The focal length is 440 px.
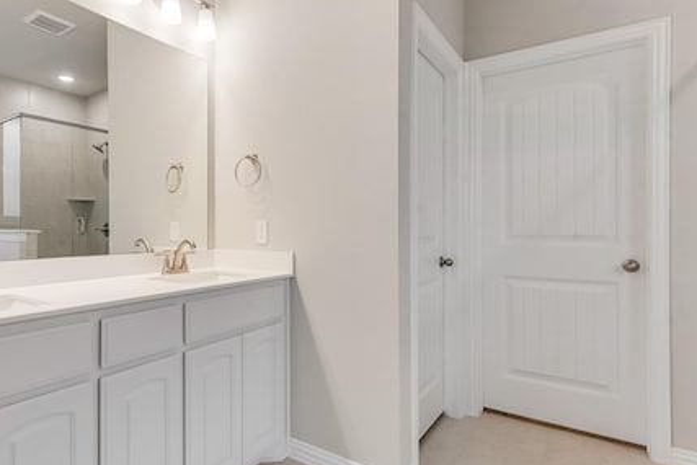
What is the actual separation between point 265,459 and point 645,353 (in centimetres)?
186

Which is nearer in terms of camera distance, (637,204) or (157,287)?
(157,287)

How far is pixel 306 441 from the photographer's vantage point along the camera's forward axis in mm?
1987

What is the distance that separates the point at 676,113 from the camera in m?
2.19

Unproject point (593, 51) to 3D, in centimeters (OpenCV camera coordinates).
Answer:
(120, -91, 239)

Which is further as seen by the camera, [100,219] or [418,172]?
[418,172]

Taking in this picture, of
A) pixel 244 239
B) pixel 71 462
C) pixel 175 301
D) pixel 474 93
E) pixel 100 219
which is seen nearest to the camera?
pixel 71 462

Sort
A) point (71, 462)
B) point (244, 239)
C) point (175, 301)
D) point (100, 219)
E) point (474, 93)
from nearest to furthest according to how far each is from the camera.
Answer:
point (71, 462)
point (175, 301)
point (100, 219)
point (244, 239)
point (474, 93)

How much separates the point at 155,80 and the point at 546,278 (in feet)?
7.50

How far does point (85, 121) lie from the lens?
1.72 meters

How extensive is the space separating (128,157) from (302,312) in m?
1.08

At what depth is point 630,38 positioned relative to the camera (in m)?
2.27

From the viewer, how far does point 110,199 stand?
1.81 metres

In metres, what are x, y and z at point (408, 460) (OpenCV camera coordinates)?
(0.23, 0.94, 1.86)

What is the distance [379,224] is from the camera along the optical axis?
71.0 inches

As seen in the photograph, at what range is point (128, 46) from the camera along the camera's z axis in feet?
6.16

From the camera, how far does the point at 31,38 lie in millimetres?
1551

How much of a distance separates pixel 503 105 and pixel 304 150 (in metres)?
1.29

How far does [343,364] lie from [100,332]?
103cm

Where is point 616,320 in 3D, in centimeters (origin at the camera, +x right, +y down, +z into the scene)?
(130, 44, 239)

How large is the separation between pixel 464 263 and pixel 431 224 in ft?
1.30

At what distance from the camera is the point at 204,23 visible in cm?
217
